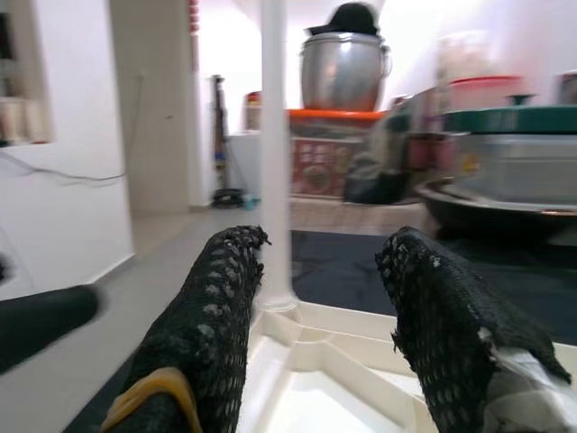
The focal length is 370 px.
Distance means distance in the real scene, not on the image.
Please give distance of pixel <456, 98> from pixel <313, 187>. -> roughly 51.7 centimeters
What is the depth value of pixel <284, 50>? -> Estimated at 33.4 centimeters.
How far off is pixel <200, 326> from whoever took this picture? -> 6.1 centimeters.
Which has more distance from the camera: pixel <471, 174> or pixel <365, 83>? -> Pixel <365, 83> is deeper.
How far away from the viewer does pixel <456, 98> sit? -> I'd say 111.3 centimeters.
Quick one: depth of pixel <313, 187>? -> Close to 115.7 centimeters.
distance from camera to pixel <315, 121>? -> 110.6 centimeters or so.
How far would I have to move to get from pixel <315, 121> to pixel <471, 174> in a straight line? -> ~47.6 centimeters
